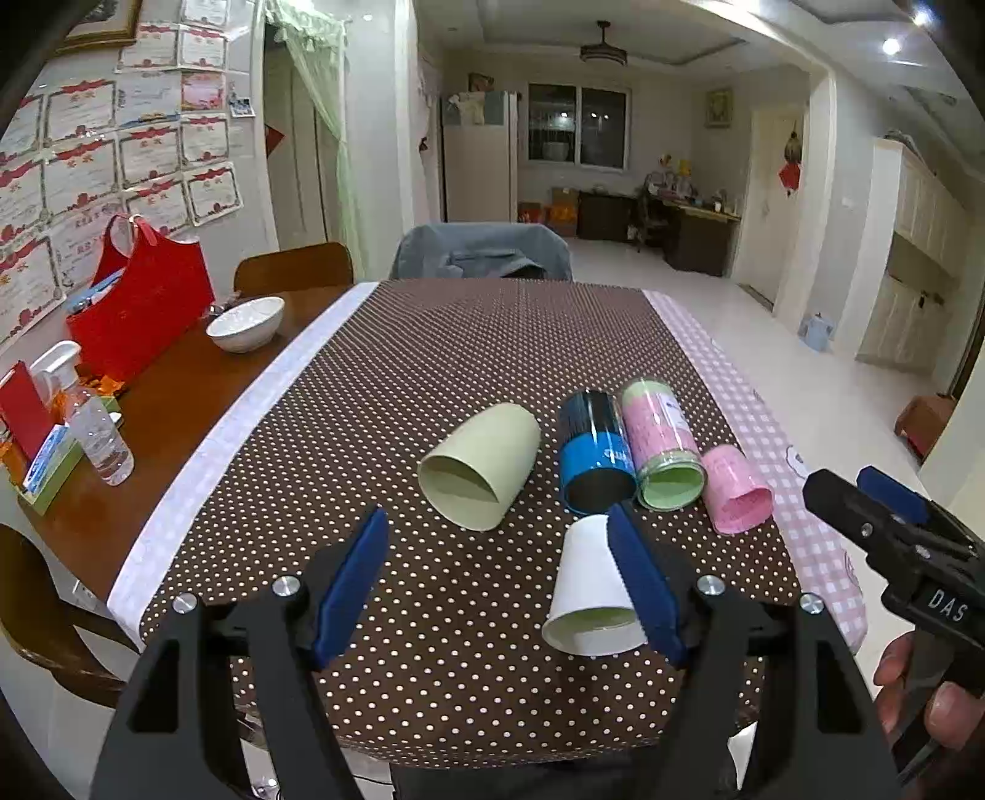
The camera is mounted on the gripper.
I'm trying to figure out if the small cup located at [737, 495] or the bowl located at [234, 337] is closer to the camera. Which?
the small cup
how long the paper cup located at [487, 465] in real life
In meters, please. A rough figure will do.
0.12 meters
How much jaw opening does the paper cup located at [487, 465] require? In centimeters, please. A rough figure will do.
7 centimeters
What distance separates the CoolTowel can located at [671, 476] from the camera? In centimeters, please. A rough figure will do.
31 centimeters
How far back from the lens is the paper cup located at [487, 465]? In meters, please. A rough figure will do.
0.28 meters
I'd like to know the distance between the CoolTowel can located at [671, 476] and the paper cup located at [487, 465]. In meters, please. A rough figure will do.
0.17 meters
